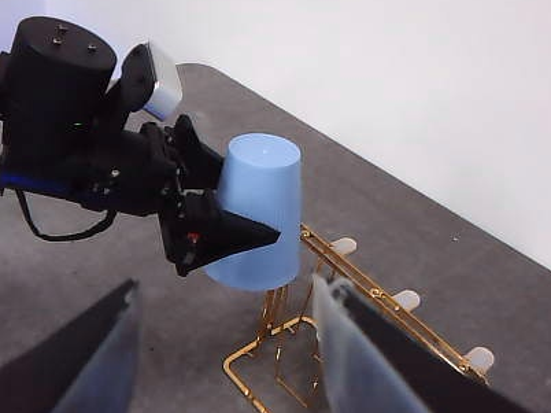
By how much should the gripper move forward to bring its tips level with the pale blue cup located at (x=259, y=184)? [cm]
28.9 centimetres

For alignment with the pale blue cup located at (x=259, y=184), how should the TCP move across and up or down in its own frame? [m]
right 0.013 metres; down 0.087 metres

